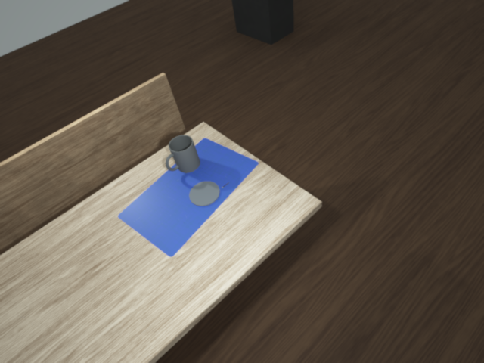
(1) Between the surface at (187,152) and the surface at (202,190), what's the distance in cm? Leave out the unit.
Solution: 12.9
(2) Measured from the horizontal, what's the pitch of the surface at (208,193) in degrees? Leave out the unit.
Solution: 0
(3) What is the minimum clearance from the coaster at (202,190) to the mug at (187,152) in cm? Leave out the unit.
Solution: 6.2
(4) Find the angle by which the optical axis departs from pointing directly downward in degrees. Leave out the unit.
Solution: 41
